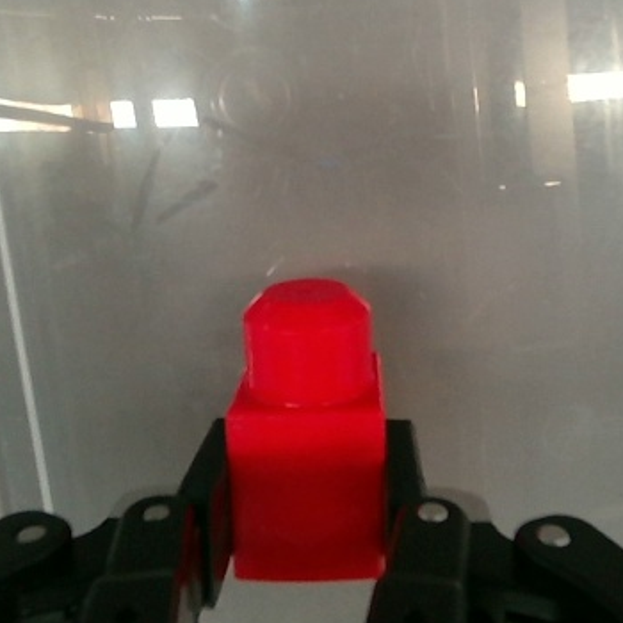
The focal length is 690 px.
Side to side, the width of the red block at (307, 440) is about 3 cm.
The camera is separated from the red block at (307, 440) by 13 cm.
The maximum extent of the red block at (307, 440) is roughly 6 cm.
